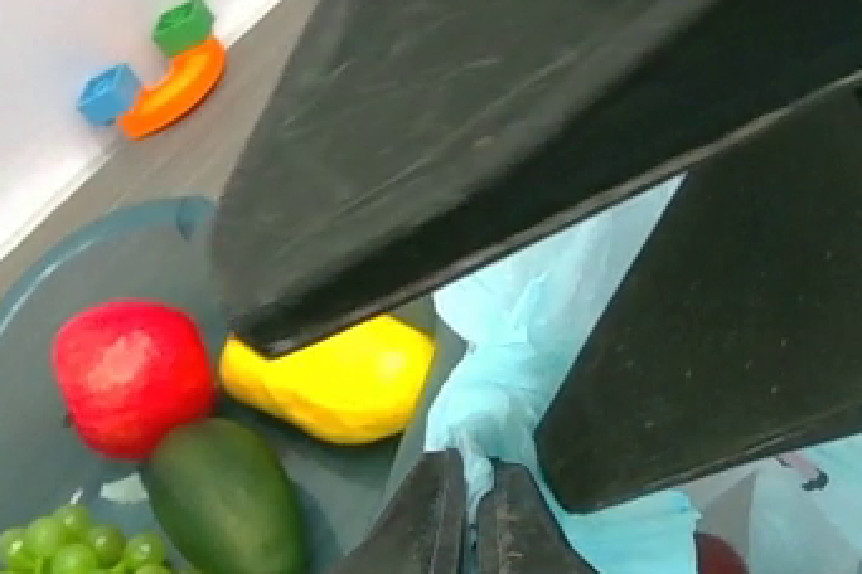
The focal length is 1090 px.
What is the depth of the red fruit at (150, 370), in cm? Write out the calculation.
Real size ≈ 6.7 cm
Edges: (65, 402), (205, 351)
Size in the image = √((205 - 65)² + (402 - 351)²) = 149 px
Depth = focal length · real size / size in the image = 1090 · 6.7 / 149 = 49.0 cm
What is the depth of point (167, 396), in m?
0.506
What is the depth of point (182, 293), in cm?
54.7
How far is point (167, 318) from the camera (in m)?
0.520
